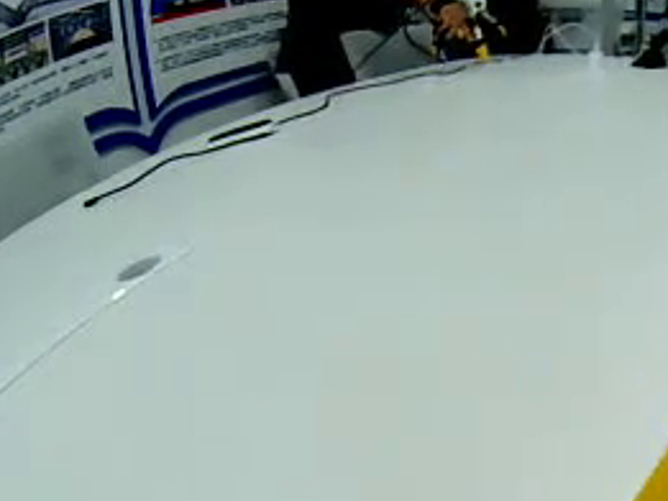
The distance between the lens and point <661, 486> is 7.5 cm.
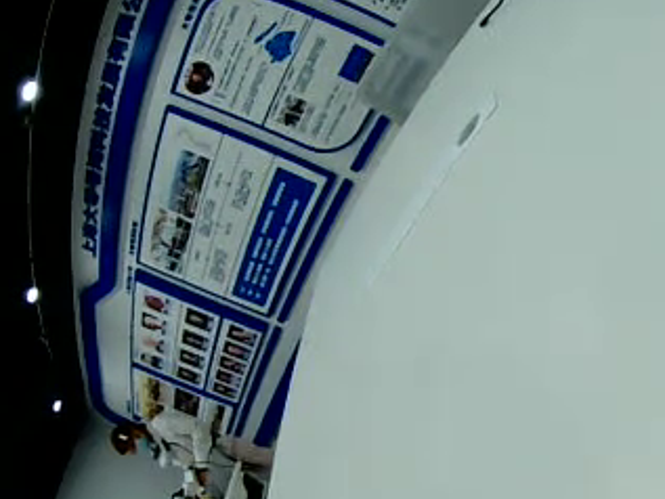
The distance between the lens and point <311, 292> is 281.4 cm.
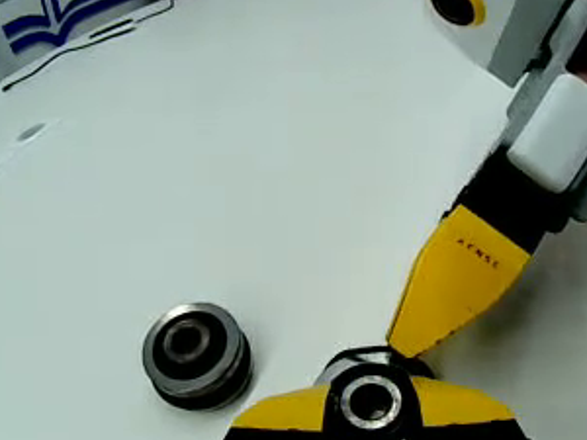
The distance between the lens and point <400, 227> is 20.4 cm.
